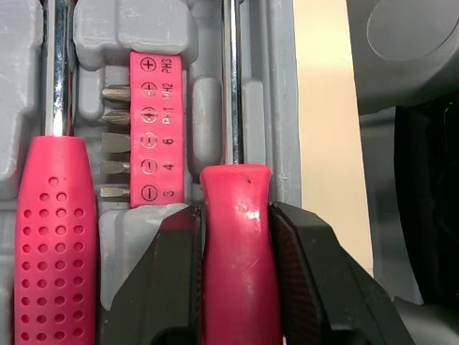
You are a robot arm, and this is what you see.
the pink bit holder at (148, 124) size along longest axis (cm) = 4.8
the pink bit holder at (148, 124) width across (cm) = 1.7
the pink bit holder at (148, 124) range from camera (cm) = 11.4
